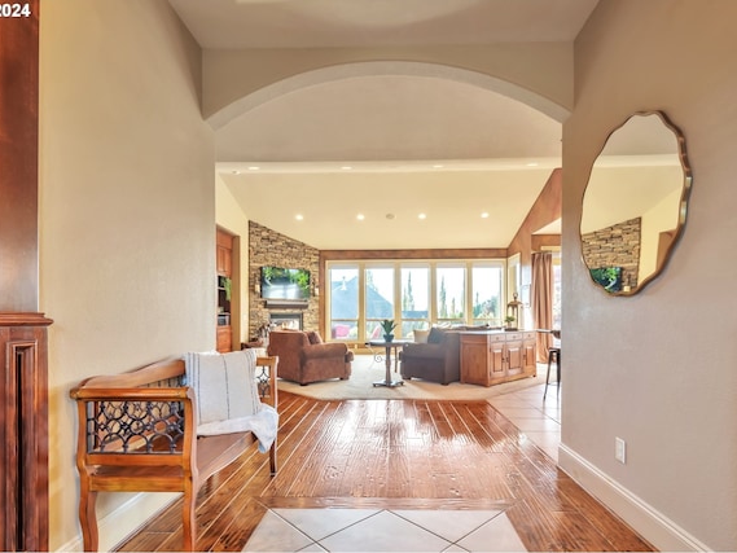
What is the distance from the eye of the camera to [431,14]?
233 centimetres

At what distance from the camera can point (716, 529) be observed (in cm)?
140

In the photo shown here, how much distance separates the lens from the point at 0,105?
1.37m

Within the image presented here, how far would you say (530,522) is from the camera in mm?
1953

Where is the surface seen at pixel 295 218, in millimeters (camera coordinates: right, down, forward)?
(-1546, -1258, 8186)

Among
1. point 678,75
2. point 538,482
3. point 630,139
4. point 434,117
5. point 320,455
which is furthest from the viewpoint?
point 434,117

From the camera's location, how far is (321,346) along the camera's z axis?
5708mm

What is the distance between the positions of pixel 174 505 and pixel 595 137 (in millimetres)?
3343

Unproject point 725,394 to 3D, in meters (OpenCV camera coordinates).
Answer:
(1.37, 0.45, 1.37)

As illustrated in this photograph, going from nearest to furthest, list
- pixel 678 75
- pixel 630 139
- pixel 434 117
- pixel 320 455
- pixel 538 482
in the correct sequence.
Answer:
pixel 678 75
pixel 630 139
pixel 538 482
pixel 320 455
pixel 434 117

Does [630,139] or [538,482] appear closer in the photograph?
[630,139]

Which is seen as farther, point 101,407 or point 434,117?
point 434,117

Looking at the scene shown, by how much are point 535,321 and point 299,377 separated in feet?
16.3

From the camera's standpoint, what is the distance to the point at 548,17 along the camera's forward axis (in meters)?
2.33

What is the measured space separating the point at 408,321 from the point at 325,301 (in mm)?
2228

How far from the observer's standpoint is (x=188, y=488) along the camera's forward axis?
1.63m

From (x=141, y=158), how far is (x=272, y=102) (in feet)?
6.94

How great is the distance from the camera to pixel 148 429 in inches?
69.3

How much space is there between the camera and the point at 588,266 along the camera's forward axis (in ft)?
7.46

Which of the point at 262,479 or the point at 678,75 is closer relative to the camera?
the point at 678,75

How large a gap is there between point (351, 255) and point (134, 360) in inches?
311

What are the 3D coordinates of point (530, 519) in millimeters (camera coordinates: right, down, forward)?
(871, 1305, 1976)

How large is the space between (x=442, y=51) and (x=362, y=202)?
5156 millimetres
